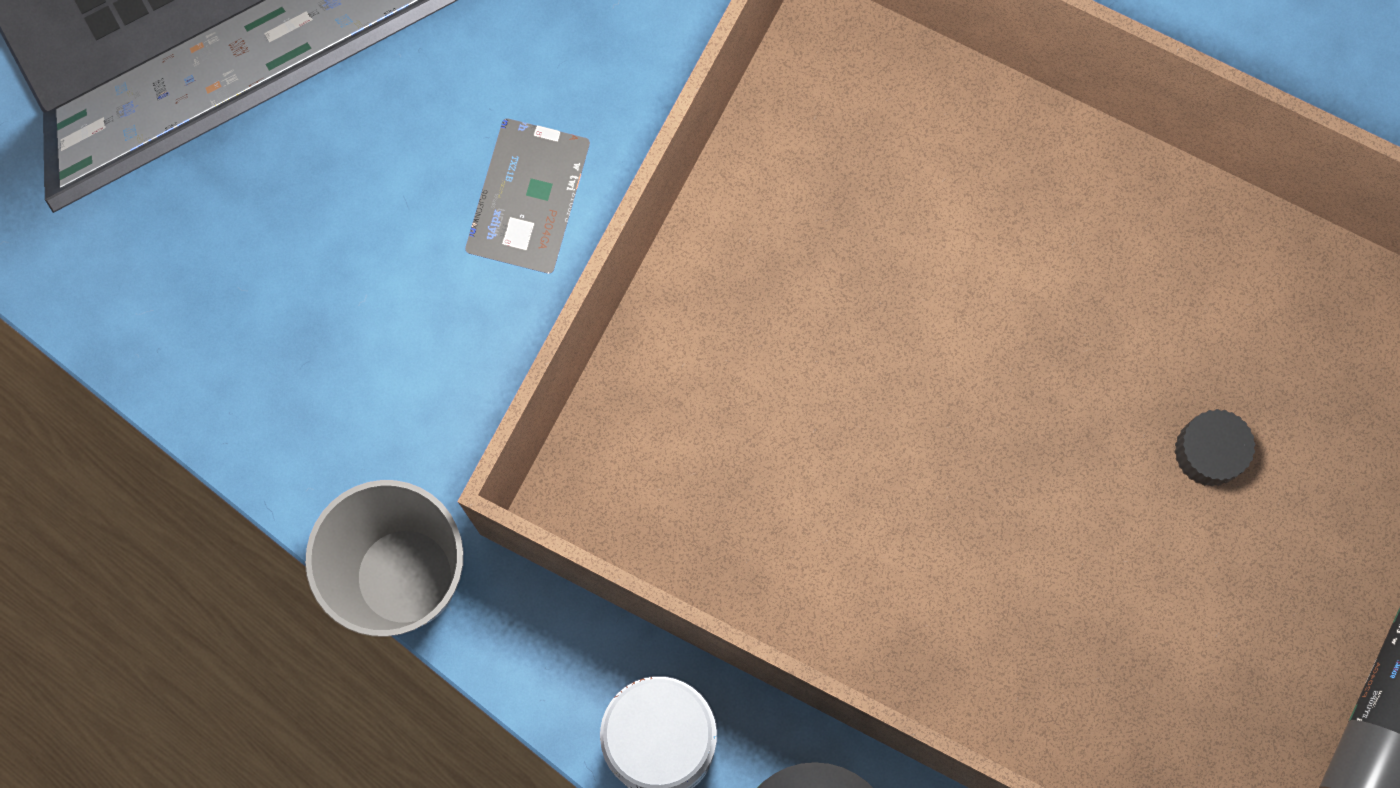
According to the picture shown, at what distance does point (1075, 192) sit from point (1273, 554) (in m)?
0.24

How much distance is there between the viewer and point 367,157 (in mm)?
1266

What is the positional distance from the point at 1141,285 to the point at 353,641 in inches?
44.32

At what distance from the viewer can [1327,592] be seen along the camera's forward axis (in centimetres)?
121.1

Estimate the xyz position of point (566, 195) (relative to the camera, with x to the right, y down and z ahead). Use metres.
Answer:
(-0.079, -0.117, 1.261)

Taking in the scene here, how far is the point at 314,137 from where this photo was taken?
1.27m

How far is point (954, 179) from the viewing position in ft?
4.14

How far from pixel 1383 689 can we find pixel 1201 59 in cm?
35.4

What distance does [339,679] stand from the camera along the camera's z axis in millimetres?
2136

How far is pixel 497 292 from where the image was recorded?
1249 millimetres

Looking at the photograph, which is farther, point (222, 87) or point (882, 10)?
point (882, 10)

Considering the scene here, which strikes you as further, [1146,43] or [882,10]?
[882,10]

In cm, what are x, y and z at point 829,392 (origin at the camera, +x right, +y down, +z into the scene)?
(7.5, -0.1, 123.4)

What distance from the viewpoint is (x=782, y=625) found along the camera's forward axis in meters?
1.21

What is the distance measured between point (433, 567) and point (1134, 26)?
49.1cm

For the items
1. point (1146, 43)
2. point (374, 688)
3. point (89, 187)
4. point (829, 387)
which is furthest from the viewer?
point (374, 688)

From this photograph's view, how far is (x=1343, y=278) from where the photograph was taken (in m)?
1.25

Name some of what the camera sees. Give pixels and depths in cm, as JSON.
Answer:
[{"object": "cap", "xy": [1214, 447], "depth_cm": 120.5}, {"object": "cup", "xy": [384, 558], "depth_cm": 121.3}]
